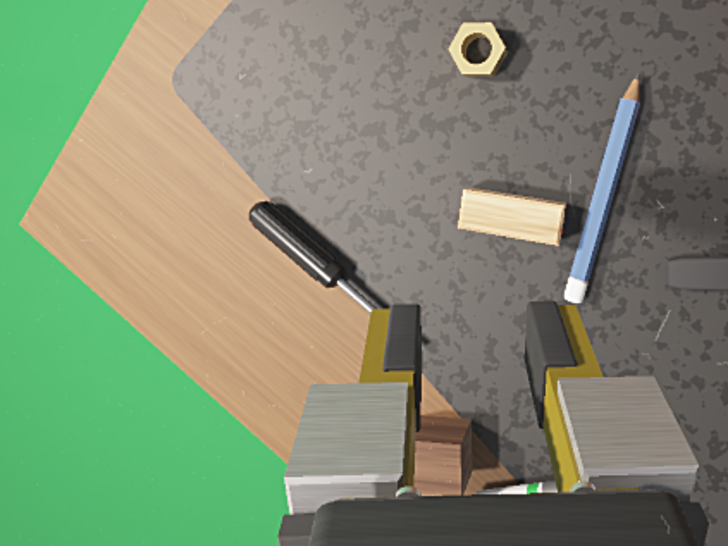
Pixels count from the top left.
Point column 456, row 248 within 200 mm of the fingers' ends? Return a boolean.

True

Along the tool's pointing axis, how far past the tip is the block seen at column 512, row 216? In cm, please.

Roughly 11.9 cm.

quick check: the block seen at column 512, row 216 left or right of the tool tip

Right.

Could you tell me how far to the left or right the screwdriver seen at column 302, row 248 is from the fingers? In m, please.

0.087 m to the left.

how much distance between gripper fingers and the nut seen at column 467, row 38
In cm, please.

Roughly 17.7 cm.

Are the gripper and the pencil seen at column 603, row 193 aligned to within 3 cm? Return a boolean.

False

